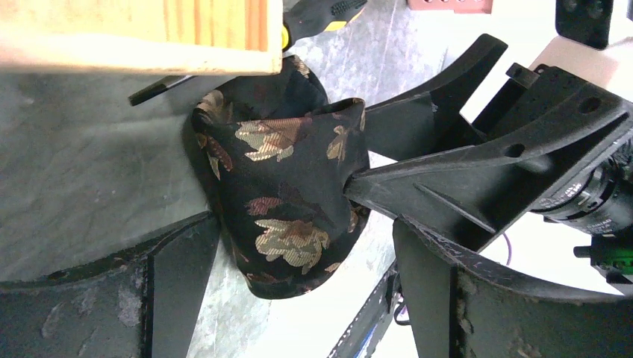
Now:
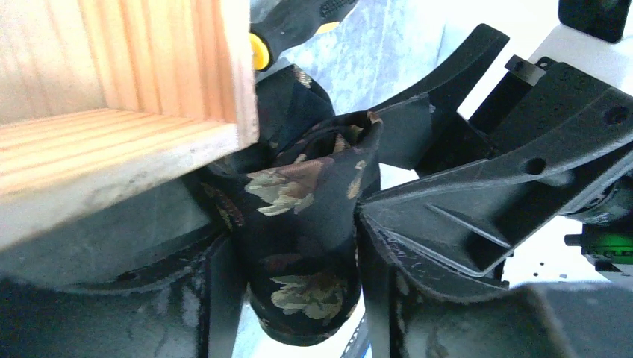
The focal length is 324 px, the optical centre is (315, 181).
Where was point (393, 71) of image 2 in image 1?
[394, 83]
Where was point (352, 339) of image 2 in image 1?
[345, 335]
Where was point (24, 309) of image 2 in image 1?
on the gripper
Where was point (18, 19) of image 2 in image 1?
out of view
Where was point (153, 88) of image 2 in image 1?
[209, 33]
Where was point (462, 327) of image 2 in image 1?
on the gripper
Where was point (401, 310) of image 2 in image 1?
on the gripper
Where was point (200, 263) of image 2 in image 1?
on the gripper
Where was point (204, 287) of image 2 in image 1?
on the gripper
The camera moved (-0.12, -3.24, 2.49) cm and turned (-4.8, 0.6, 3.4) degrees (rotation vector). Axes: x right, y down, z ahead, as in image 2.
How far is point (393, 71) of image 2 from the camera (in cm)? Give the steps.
Match in image 1: (394, 83)
Lens distortion: small
With the camera's turn undone = (394, 83) rotated by (4.8, -0.6, -3.4) degrees = (386, 48)
Disparity in y = 48 - 71 = -23 px
Pixels from centre = 48 - 181 = -133 px
Depth = (focal length * move down - pixels from centre * move ahead) / disparity = (324 * (-3.24) - (-133) * 2.49) / (-23) = (-1049.76 - (-331.17)) / (-23) = -718.59 / (-23) = 31.2 cm
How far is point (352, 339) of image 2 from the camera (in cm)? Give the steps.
Match in image 1: (345, 335)
Lens distortion: small
With the camera's turn undone = (345, 335) rotated by (4.8, -0.6, -3.4) degrees = (349, 301)
Disparity in y = 301 - 339 = -38 px
Pixels from centre = 301 - 181 = 120 px
Depth = (focal length * move down - pixels from centre * move ahead) / disparity = (324 * (-3.24) - 120 * 2.49) / (-38) = (-1049.76 - 298.8) / (-38) = -1348.56 / (-38) = 35.5 cm
